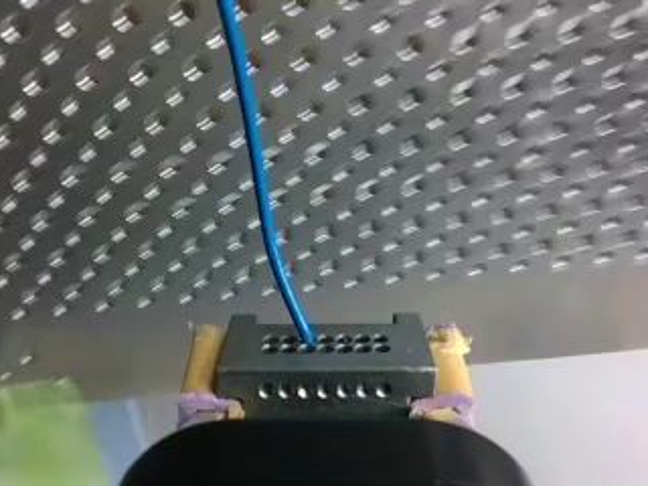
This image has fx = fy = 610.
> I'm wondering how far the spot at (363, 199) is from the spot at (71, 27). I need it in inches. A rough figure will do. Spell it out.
Five inches
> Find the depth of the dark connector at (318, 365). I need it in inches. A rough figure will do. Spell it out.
Four inches
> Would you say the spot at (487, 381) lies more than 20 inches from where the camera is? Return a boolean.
False
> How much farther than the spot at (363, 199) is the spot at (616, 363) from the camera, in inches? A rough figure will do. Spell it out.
Three inches
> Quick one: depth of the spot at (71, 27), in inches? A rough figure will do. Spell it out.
Eight inches
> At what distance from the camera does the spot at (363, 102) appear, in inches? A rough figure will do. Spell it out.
Nine inches
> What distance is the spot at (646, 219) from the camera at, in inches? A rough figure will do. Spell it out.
Eleven inches
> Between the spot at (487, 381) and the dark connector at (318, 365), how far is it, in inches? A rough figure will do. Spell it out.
Ten inches
